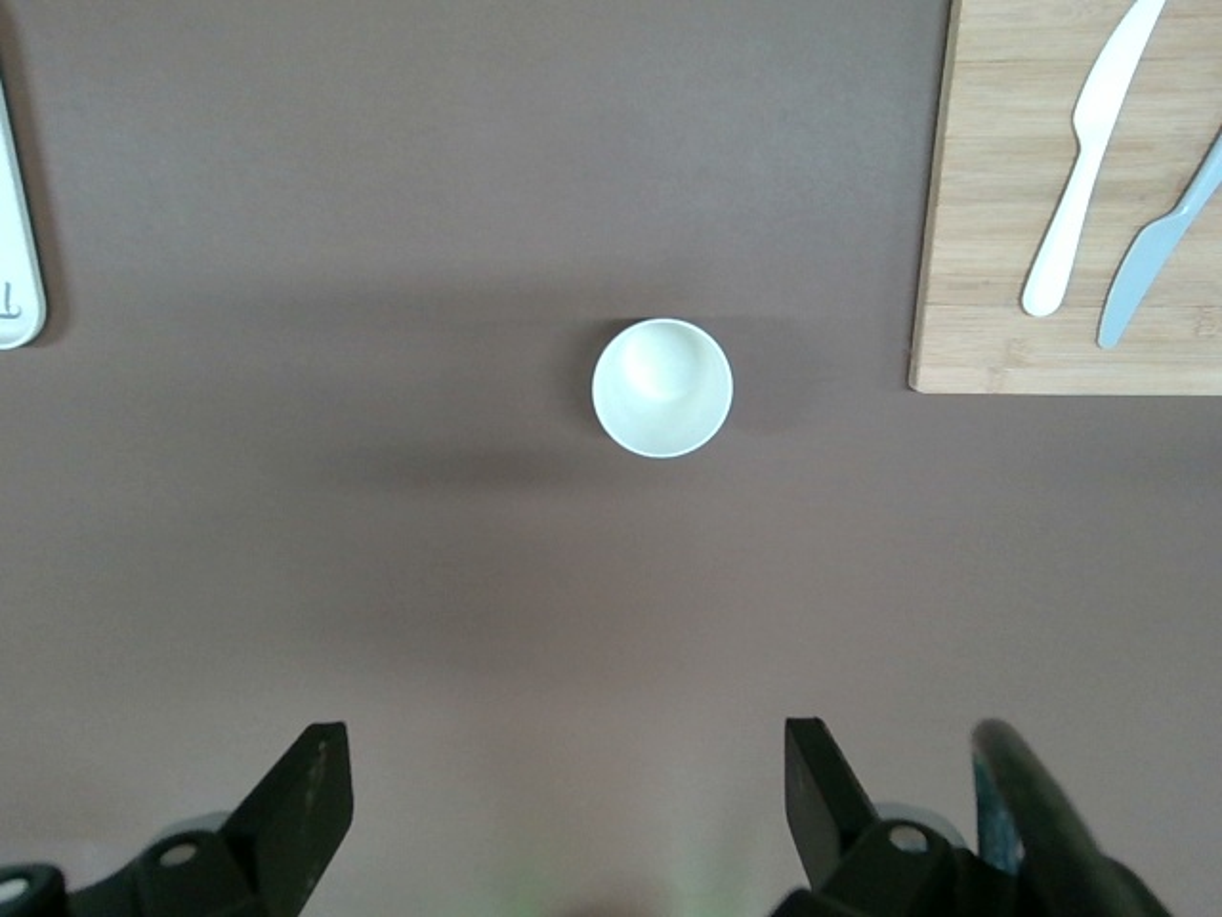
Moving the cutting board at [1020, 56] over to the white cup requires a horizontal shift in the frame to the left.
Along the image's vertical axis, the white cup is displaced from the cutting board at [1020, 56] in this direction: down.
